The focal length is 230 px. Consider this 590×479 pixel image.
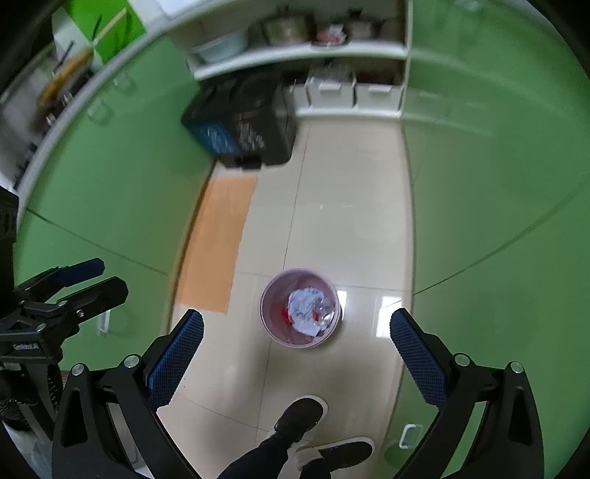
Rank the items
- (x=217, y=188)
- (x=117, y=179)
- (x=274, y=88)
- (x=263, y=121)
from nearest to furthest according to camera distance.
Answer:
(x=117, y=179) → (x=274, y=88) → (x=263, y=121) → (x=217, y=188)

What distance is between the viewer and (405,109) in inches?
29.85

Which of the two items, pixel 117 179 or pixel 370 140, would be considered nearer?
pixel 117 179

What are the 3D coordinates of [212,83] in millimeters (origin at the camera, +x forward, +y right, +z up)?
(774, -385, 761)

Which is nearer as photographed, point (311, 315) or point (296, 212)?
point (311, 315)

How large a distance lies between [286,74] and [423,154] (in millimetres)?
755

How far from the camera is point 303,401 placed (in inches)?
24.72

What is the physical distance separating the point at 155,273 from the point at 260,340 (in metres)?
0.48

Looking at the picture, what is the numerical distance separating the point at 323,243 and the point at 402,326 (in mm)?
724

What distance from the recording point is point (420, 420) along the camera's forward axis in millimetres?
339

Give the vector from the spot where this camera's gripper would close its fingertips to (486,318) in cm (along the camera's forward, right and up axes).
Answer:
(9.5, 26.4, -5.9)

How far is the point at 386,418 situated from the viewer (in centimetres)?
56.9

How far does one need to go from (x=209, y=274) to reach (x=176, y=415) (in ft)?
2.26

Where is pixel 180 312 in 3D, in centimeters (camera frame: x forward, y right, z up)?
(85.3, -49.6, -26.7)

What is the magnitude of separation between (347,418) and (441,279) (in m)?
0.55

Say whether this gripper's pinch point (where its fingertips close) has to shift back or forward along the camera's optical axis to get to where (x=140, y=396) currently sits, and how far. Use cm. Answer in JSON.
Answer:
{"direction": "back", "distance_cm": 8.2}

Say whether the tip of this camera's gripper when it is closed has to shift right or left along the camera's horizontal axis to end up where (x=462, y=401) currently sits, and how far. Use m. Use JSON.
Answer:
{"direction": "right", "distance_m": 0.050}

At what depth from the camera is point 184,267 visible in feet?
3.01

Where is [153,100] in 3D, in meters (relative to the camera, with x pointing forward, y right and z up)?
(0.575, -0.531, 0.554)

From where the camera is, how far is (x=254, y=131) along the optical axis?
76.9 cm

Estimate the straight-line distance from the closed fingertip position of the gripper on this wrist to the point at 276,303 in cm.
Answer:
55.8

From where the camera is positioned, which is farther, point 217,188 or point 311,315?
point 217,188

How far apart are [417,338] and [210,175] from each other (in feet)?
3.81

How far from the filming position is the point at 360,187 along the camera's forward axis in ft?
2.81

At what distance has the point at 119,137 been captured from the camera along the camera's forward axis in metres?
0.49

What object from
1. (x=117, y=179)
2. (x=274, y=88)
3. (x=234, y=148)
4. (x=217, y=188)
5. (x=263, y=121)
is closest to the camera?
(x=117, y=179)

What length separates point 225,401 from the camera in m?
0.70
